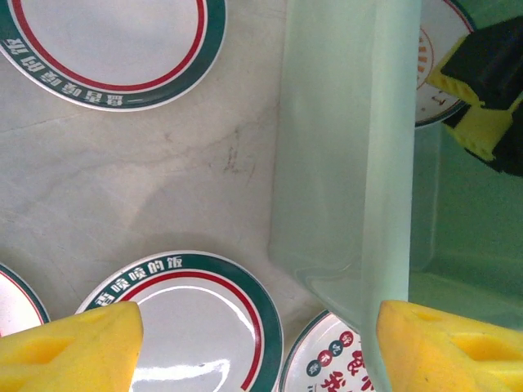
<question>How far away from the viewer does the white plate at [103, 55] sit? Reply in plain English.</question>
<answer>Somewhere near 26.2 cm.</answer>
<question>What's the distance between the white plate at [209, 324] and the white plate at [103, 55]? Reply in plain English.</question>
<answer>Estimated: 25.0 cm.</answer>
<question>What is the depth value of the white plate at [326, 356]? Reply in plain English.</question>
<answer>32.8 cm from the camera.</answer>
